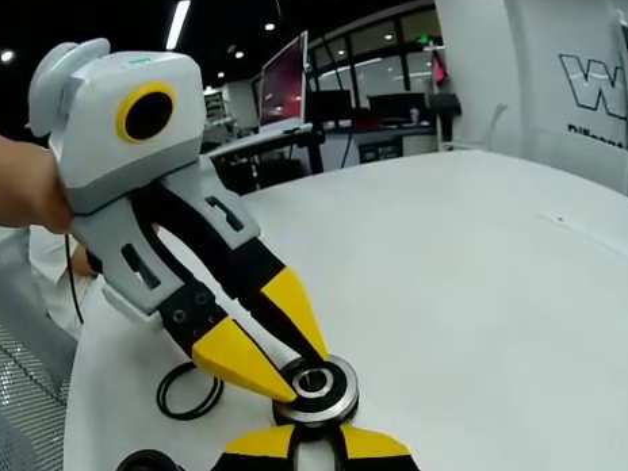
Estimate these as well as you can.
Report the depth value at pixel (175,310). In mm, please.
The distance between the lens and pixel (175,310) is 99 mm.
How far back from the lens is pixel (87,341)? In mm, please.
In this image, the depth of pixel (87,341) is roughly 195 mm.
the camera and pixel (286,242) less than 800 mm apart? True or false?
true
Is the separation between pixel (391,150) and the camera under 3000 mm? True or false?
true
